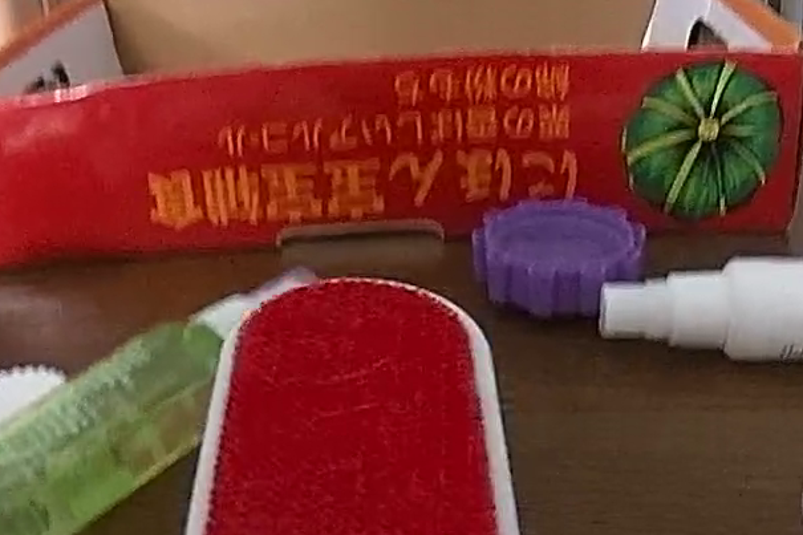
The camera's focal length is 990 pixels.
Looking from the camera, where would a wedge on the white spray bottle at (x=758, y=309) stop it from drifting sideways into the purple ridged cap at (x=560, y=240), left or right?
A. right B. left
B
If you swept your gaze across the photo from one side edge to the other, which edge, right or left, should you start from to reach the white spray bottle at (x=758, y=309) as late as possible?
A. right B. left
B
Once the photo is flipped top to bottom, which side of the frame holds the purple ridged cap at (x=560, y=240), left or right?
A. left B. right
B
